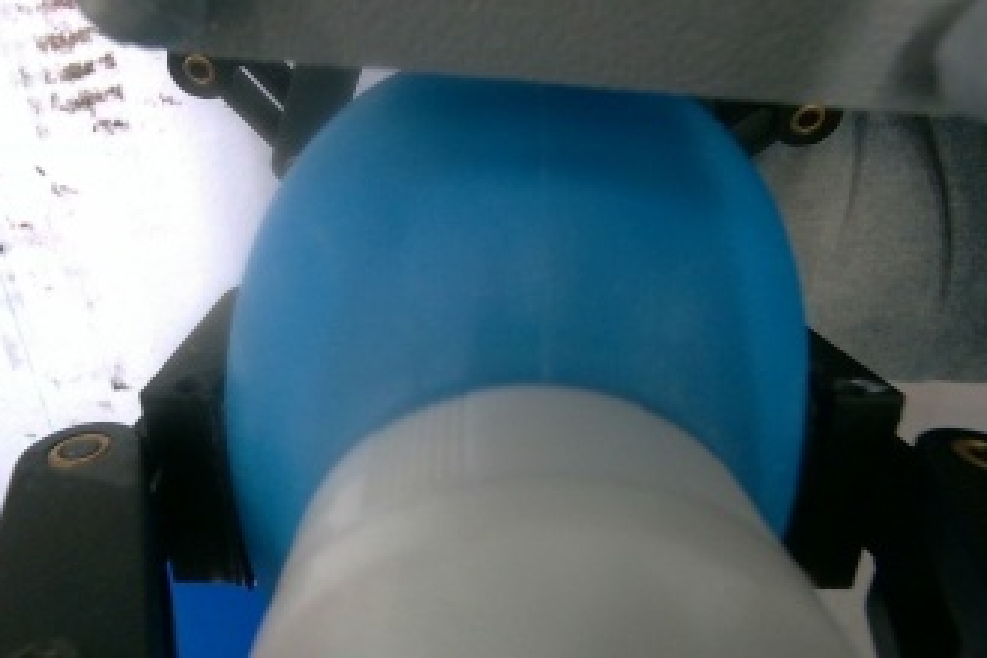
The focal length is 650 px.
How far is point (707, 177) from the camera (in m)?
0.071
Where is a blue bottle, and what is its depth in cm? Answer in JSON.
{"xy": [509, 285], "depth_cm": 6.5}
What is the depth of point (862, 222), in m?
0.335
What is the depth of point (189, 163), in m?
0.255
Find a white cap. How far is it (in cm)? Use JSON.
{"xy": [521, 536], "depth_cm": 4.6}
